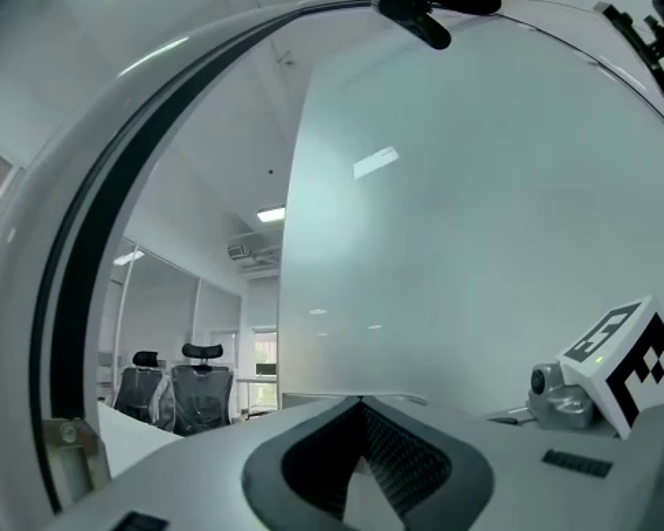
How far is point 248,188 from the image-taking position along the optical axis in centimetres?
348.7

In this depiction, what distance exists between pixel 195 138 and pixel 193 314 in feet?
8.559

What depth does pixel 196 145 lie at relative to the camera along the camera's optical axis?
2.596 meters

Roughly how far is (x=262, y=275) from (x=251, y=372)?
2.105 metres

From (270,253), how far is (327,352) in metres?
4.441

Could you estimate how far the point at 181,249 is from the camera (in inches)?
120.37

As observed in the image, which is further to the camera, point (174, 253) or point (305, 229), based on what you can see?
point (174, 253)

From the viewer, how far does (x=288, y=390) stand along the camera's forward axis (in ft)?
0.786

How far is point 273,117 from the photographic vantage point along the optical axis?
2.374m

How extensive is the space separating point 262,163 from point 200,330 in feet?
9.337

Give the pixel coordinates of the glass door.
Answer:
(496, 222)

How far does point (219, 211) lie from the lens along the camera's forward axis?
153.85 inches

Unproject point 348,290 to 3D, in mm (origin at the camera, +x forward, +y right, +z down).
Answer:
(274, 22, 34)

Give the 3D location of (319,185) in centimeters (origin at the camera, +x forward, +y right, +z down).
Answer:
(36.6, -2.3, -14.2)

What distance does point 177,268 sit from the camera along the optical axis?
295.8cm

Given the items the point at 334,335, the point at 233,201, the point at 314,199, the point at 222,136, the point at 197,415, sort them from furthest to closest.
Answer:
the point at 233,201, the point at 222,136, the point at 197,415, the point at 314,199, the point at 334,335

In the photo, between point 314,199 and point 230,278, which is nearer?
point 314,199

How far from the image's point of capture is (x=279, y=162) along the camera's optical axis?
304.1 centimetres
